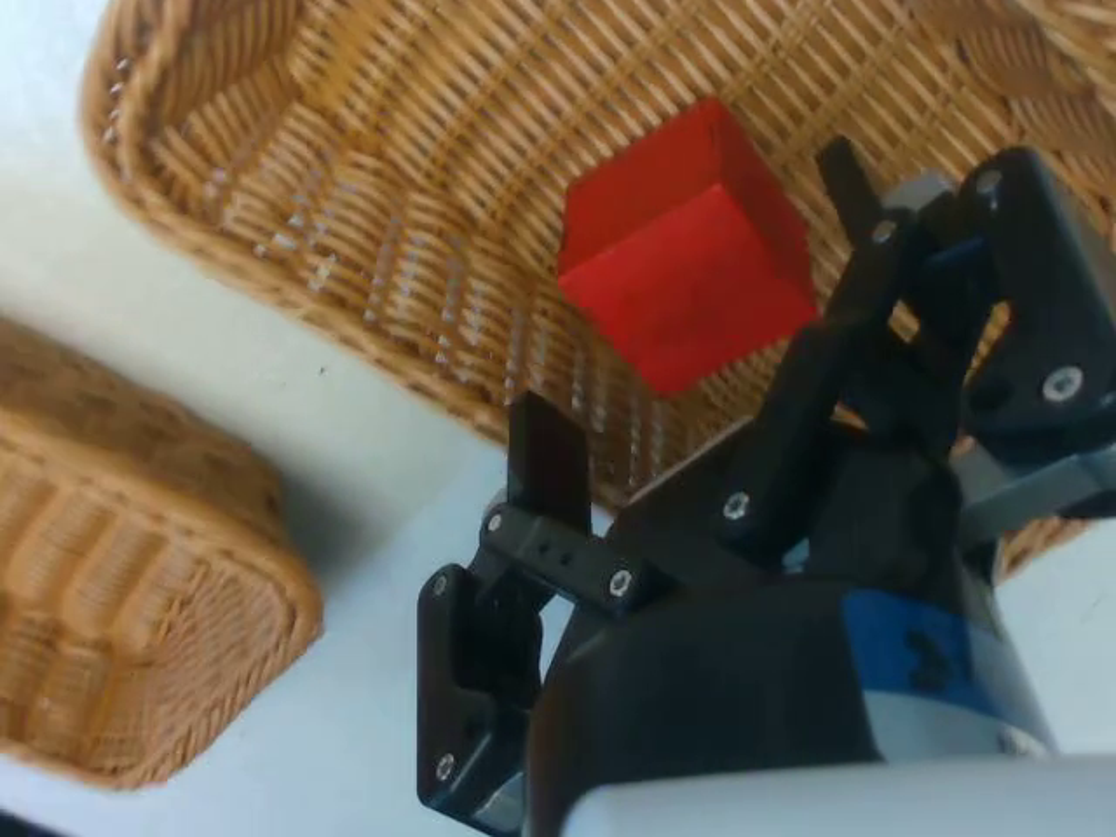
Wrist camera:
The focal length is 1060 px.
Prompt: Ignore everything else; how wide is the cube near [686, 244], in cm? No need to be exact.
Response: ~7 centimetres

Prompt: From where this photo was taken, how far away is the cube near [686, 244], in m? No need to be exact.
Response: ~0.26 metres

